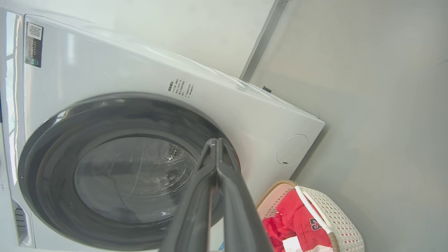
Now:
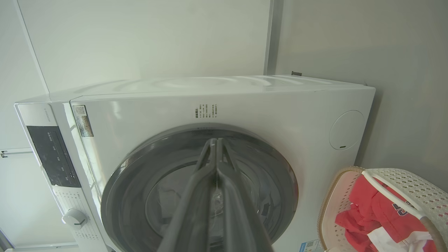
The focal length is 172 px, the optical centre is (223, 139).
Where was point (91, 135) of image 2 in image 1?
[38, 65]
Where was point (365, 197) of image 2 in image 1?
[291, 209]
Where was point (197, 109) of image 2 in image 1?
[173, 82]
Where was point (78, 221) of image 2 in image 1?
out of view
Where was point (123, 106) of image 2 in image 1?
[88, 48]
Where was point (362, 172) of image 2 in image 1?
[295, 186]
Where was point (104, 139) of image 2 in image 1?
[50, 75]
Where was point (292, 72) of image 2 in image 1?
[263, 87]
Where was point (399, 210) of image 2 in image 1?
[313, 224]
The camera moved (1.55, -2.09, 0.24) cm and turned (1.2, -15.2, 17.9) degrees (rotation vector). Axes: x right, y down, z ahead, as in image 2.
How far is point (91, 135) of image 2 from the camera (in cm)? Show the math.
In image 1: (38, 65)
Lens distortion: too large to triangulate
Depth by eye ~ 35.9 cm
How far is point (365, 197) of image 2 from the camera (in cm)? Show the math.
In image 1: (291, 209)
Lens distortion: too large to triangulate
Depth by eye ~ 37.3 cm
